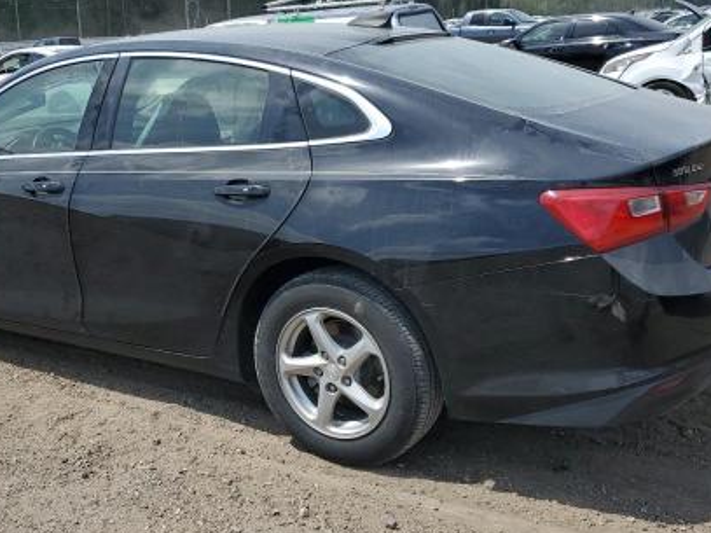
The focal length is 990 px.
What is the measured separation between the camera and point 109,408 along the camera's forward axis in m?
4.46

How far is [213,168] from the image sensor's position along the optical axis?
394 cm

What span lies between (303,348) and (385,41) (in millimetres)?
1405

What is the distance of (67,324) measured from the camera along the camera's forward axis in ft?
14.7

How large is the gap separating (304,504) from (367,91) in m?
1.54

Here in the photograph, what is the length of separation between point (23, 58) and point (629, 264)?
68.5ft

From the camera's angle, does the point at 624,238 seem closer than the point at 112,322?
Yes

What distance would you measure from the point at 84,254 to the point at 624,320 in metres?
2.32

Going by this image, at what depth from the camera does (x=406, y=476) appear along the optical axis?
379 centimetres

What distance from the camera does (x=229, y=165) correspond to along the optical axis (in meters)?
3.91

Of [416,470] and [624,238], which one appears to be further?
[416,470]

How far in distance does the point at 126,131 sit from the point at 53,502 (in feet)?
5.27

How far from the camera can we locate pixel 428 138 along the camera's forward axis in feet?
11.7

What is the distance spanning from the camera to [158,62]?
4.26 metres

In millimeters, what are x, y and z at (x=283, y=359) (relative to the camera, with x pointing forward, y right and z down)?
(3853, -279, 360)

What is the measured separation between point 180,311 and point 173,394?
700 mm

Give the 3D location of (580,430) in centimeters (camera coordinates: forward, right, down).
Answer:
(413, 91, 67)

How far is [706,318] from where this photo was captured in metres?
3.41

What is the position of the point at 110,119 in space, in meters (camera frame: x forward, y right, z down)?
(4.34, -1.09, -0.65)

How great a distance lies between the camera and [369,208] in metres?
3.55
